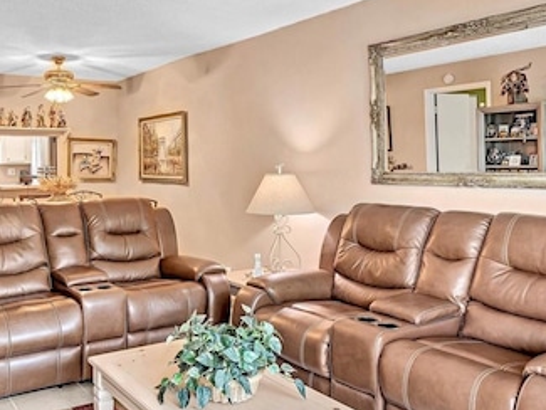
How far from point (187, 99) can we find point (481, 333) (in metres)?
3.76

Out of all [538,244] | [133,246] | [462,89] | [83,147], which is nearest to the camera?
[538,244]

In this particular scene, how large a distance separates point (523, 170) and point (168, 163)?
3739 mm

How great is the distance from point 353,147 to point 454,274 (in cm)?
129

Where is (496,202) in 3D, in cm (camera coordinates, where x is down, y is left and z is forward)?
(-2, -120, 342)

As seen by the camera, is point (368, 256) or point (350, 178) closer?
point (368, 256)

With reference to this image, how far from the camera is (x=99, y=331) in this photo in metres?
3.35

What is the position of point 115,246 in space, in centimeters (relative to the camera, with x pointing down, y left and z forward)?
(30, 114, 403)

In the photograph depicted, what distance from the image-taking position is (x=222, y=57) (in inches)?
206

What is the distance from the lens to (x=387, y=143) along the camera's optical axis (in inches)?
153

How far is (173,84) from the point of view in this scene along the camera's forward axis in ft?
19.5

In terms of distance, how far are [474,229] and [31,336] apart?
242cm

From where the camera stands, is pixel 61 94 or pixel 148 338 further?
pixel 61 94

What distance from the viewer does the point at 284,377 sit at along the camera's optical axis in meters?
2.62

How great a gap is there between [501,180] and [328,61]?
1.50 m

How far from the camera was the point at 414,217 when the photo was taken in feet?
11.2

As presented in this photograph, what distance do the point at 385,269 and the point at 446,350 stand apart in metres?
0.82

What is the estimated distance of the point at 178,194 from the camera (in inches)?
237

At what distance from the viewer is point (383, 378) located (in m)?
2.64

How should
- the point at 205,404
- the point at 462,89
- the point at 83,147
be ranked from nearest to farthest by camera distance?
the point at 205,404
the point at 462,89
the point at 83,147

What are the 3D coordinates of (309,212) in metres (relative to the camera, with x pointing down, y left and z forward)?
(0.05, -0.24, 4.12)

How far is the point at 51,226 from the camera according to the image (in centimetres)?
385

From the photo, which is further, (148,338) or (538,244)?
(148,338)
